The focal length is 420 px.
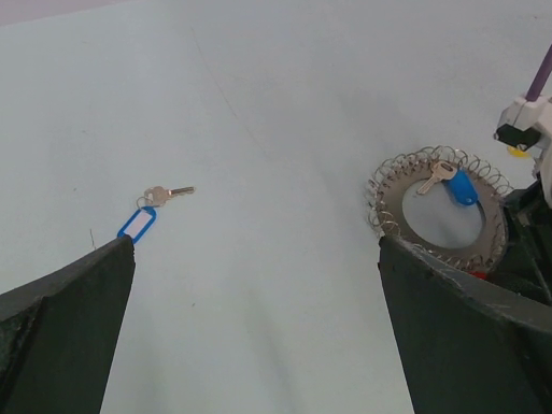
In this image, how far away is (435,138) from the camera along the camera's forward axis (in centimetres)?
50.4

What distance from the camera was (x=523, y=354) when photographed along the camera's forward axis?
7.1 centimetres

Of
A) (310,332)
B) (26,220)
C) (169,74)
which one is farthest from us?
(169,74)

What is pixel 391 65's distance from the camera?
56.8 centimetres

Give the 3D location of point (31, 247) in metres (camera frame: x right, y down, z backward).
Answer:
(-0.241, 0.041, -0.404)

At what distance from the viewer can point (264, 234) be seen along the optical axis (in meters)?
0.43

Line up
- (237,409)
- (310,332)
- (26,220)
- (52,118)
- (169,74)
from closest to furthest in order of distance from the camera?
(237,409), (310,332), (26,220), (52,118), (169,74)

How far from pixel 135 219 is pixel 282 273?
0.16 meters

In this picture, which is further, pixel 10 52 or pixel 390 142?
pixel 10 52

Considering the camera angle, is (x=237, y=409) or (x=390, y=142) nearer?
(x=237, y=409)

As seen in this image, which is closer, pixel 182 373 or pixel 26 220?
pixel 182 373

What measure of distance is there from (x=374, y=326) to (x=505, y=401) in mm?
319

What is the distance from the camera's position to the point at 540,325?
0.245 ft

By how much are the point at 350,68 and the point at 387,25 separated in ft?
0.38

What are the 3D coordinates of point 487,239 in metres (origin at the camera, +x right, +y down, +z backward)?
(0.215, 0.033, -0.433)

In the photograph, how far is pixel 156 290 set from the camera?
0.39 metres

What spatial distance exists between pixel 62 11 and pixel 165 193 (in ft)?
1.19

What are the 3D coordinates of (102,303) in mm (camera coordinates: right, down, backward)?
(-49, 28, -118)

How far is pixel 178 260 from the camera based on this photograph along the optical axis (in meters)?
0.41

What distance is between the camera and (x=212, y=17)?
603mm

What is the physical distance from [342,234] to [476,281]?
1.071ft

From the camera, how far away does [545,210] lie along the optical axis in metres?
0.29

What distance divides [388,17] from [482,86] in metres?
0.17
